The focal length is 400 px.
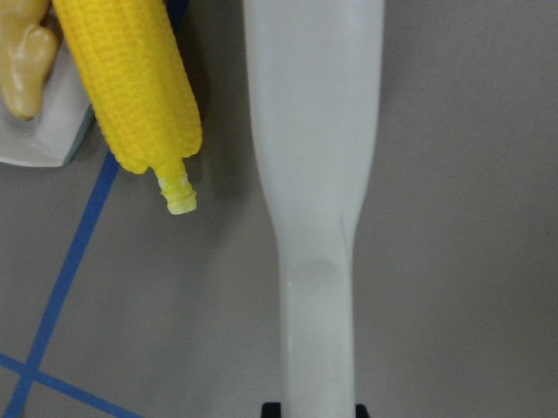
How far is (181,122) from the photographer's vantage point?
0.203 metres

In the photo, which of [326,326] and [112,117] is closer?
[326,326]

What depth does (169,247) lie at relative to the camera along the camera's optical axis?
259 millimetres

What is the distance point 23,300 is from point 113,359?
2.87 inches

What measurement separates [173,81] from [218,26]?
1.92 inches

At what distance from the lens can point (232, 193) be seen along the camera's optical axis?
0.813 ft

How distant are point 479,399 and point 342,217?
24.1 cm

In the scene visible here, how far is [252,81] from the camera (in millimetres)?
111

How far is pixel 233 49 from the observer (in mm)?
226

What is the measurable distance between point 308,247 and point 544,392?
26.2 centimetres

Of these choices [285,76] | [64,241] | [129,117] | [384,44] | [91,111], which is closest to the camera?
[285,76]

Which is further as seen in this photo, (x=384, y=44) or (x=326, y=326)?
(x=384, y=44)

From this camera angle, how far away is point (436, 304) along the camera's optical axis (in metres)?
0.259

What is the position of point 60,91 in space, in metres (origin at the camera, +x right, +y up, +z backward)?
(-0.128, 0.068, -0.235)

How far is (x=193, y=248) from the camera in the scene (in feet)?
0.848

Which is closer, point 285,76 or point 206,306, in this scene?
point 285,76

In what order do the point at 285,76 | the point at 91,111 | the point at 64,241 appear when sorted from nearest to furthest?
the point at 285,76
the point at 91,111
the point at 64,241

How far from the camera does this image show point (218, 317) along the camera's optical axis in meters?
0.271

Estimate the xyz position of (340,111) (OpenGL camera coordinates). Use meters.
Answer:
(0.016, 0.026, -0.108)

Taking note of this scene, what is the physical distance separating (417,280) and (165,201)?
0.546 feet

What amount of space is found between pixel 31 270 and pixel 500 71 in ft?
1.028

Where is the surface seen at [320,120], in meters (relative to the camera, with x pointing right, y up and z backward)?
(0.011, 0.023, -0.107)

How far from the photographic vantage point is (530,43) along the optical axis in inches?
8.48
